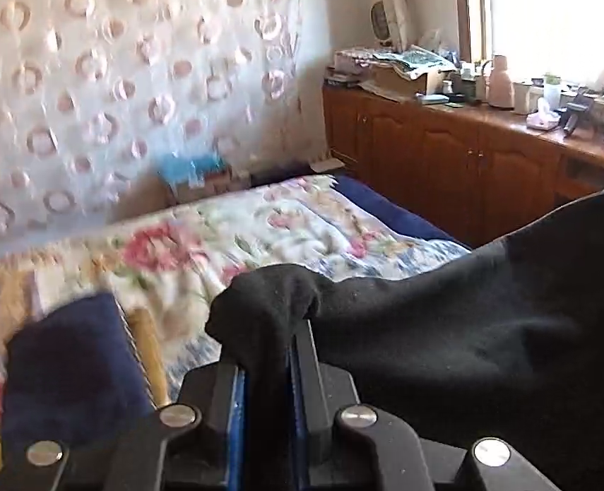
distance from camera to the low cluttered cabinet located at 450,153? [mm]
Close to 1794 millimeters.
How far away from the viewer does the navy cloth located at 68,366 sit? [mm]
Looks like 422 millimeters.
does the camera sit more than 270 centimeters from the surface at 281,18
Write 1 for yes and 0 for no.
0
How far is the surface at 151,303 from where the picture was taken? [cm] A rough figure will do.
I'd say 110 centimeters.
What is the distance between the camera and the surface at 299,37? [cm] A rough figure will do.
Around 224 centimeters.
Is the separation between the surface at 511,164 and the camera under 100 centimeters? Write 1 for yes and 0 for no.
0
